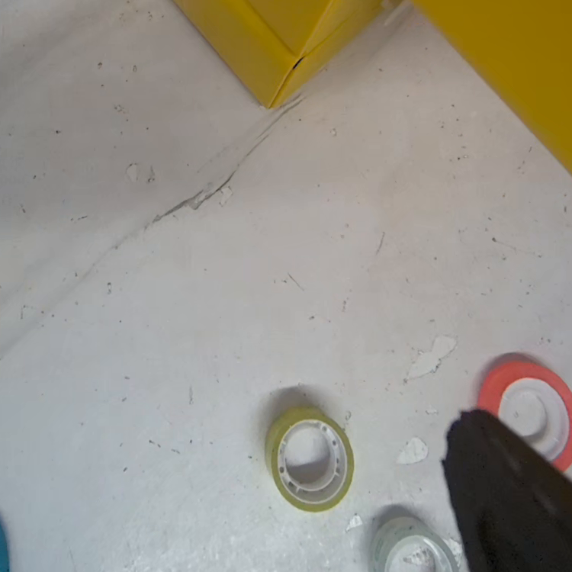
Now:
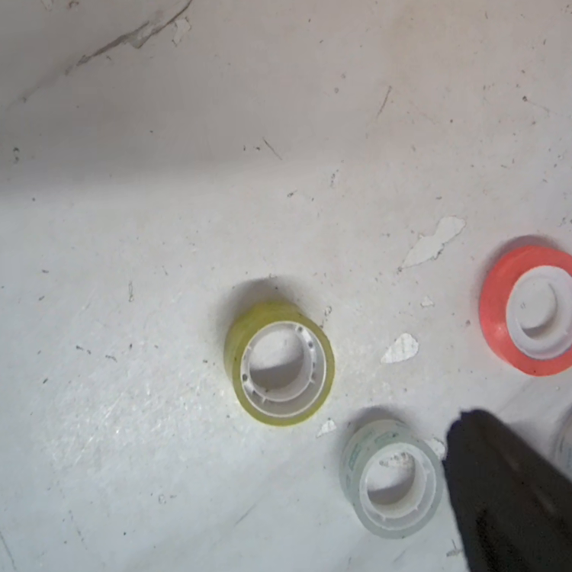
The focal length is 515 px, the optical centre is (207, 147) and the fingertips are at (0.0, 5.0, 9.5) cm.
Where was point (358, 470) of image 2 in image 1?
[383, 561]
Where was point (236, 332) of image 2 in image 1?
[273, 430]
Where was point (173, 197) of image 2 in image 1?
[222, 320]
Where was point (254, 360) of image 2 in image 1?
[289, 456]
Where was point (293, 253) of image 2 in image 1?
[316, 365]
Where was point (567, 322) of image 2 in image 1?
[557, 431]
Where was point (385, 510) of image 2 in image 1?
out of view
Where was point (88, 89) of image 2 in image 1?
[160, 239]
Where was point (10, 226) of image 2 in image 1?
[103, 342]
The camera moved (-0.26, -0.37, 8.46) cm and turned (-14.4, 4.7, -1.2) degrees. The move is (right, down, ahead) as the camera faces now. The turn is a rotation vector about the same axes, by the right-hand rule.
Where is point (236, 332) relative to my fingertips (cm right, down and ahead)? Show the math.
In image 1: (273, 430)
Lens distortion: small, but non-square pixels can throw off triangulation
Depth by eye ≈ 21.2 cm
Right of the camera ≈ 1.2 cm
Down from the camera ≈ 7.1 cm
Offset = (right, down, depth) − fingertips = (1.2, 7.1, 21.2) − (0.0, 5.0, 9.5) = (1.2, 2.1, 11.7) cm
Is that point where the fingertips would close? no
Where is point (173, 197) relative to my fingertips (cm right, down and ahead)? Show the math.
In image 1: (222, 320)
Lens distortion: small, but non-square pixels can throw off triangulation
Depth by eye ≈ 21.5 cm
Right of the camera = (x − centre x) × depth ÷ focal length = (173 − 207) × 21.5 ÷ 515 = -1.4 cm
Down from the camera = (y − centre y) × depth ÷ focal length = (197 − 147) × 21.5 ÷ 515 = 2.1 cm
Offset = (right, down, depth) − fingertips = (-1.4, 2.1, 21.5) − (0.0, 5.0, 9.5) = (-1.4, -2.9, 12.0) cm
Is that point where the fingertips would close? no
